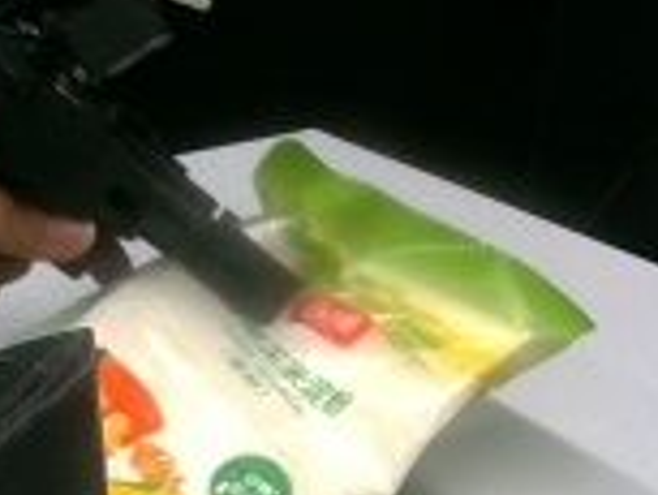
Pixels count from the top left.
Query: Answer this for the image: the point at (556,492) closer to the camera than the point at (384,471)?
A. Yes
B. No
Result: B
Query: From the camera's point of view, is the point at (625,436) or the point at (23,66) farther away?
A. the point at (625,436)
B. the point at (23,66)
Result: A
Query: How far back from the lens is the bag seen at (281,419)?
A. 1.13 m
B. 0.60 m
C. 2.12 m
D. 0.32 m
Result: D
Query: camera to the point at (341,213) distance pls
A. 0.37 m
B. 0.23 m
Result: A
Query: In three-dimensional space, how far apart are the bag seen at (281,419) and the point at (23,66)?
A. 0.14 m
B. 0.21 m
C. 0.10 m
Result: A
